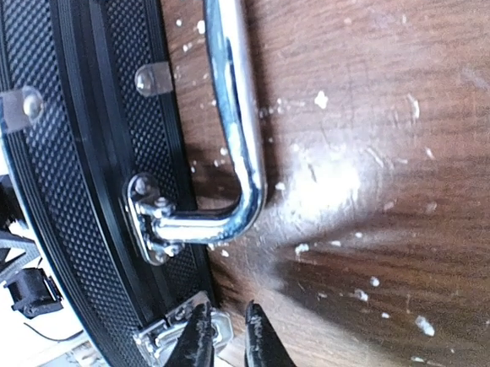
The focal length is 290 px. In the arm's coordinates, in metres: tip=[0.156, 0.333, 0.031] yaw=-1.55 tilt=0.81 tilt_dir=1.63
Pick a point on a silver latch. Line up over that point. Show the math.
Silver latch: pixel (156, 341)
Where the gripper would land: (263, 287)
Offset right in the picture ≈ -0.021 m
Offset up in the picture ≈ -0.023 m
Picture right, in the arm's axes = (cos(yaw), sin(yaw)) = (cos(-1.55), sin(-1.55)) = (0.021, -1.000)
Picture up, in the arm's axes = (-sin(yaw), cos(yaw)) = (1.000, 0.021)
Move = offset right * picture right + offset up * picture up = -0.021 * (0.021, -1.000) + (-0.023) * (1.000, 0.021) = (-0.023, 0.021) m
New position = tip + move = (0.156, 0.333) + (-0.023, 0.021) = (0.133, 0.354) m
Distance to move = sqrt((-0.023)^2 + 0.021^2) = 0.031 m
Lined up to begin with (within 0.02 m)? 0.031 >= 0.02, so no
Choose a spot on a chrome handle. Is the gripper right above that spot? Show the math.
Chrome handle: pixel (173, 227)
Where the gripper would land: (263, 287)
Offset right in the picture ≈ -0.019 m
Offset up in the picture ≈ 0.033 m
Picture right, in the arm's axes = (cos(yaw), sin(yaw)) = (cos(-1.55), sin(-1.55)) = (0.021, -1.000)
Picture up, in the arm's axes = (-sin(yaw), cos(yaw)) = (1.000, 0.021)
Move = offset right * picture right + offset up * picture up = -0.019 * (0.021, -1.000) + 0.033 * (1.000, 0.021) = (0.033, 0.020) m
New position = tip + move = (0.156, 0.333) + (0.033, 0.020) = (0.189, 0.353) m
Distance to move = sqrt(0.033^2 + 0.020^2) = 0.039 m
Lined up (within 0.02 m)? 0.039 >= 0.02, so no
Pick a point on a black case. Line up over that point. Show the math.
Black case: pixel (57, 40)
Where the gripper would land: (263, 287)
Offset right in the picture ≈ -0.045 m
Offset up in the picture ≈ 0.093 m
Picture right, in the arm's axes = (cos(yaw), sin(yaw)) = (cos(-1.55), sin(-1.55)) = (0.021, -1.000)
Picture up, in the arm's axes = (-sin(yaw), cos(yaw)) = (1.000, 0.021)
Move = offset right * picture right + offset up * picture up = -0.045 * (0.021, -1.000) + 0.093 * (1.000, 0.021) = (0.092, 0.047) m
New position = tip + move = (0.156, 0.333) + (0.092, 0.047) = (0.248, 0.380) m
Distance to move = sqrt(0.092^2 + 0.047^2) = 0.103 m
Lined up to begin with (within 0.02 m)? 0.103 >= 0.02, so no
